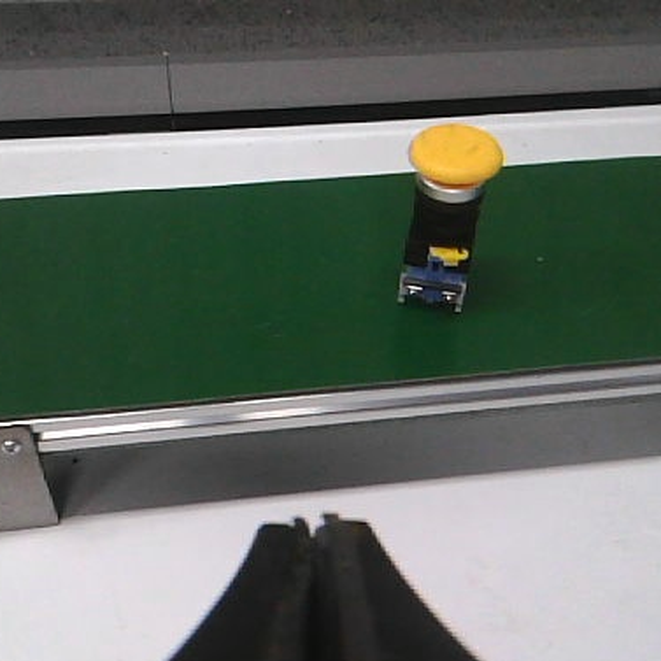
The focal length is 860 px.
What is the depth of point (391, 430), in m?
0.43
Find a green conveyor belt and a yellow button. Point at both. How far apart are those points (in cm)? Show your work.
Green conveyor belt: pixel (58, 305), depth ≈ 38.3 cm
Yellow button: pixel (453, 153), depth ≈ 33.5 cm
Offset across the image ≈ 17.6 cm
Depth offset = 38.3 − 33.5 = 4.8 cm
Total distance = √(offset across the image² + depth offset²) = √(17.6² + 4.8²) = 18.2 cm
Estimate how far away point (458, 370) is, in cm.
35.9
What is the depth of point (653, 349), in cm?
36.9
